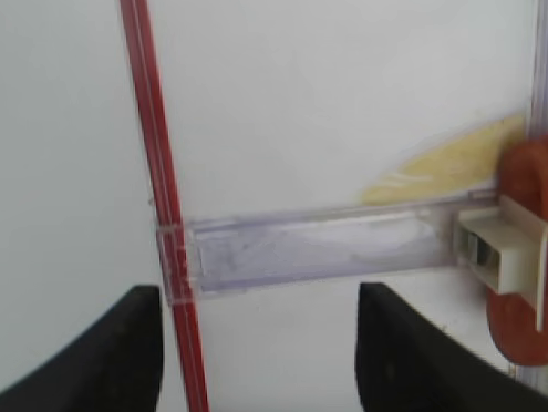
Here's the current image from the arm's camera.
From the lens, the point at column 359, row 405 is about 28.6 cm away.
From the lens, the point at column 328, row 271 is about 25.7 cm away.
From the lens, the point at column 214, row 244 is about 24.8 cm away.
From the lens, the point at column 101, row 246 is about 24.4 cm away.
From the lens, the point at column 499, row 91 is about 23.3 cm away.
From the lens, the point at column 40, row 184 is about 23.2 cm away.
